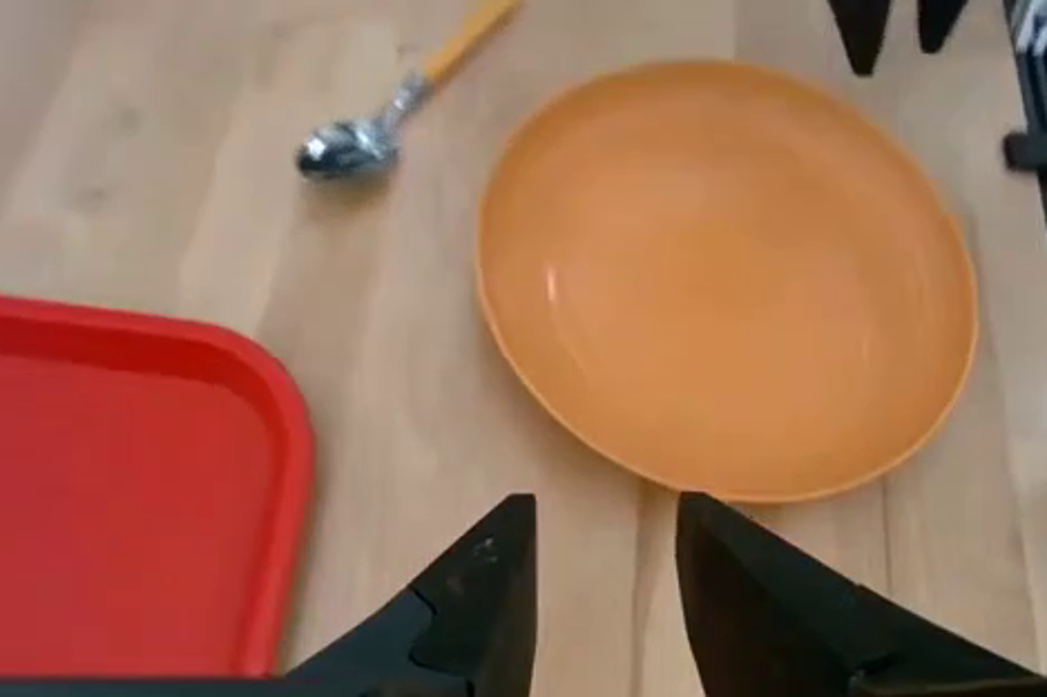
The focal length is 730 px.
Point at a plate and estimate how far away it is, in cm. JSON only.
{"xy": [726, 289], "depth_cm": 38.9}
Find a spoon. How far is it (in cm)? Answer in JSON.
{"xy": [349, 148], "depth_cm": 37.3}
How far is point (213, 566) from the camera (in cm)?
31.2
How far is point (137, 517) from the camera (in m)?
0.316
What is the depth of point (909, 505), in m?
0.355
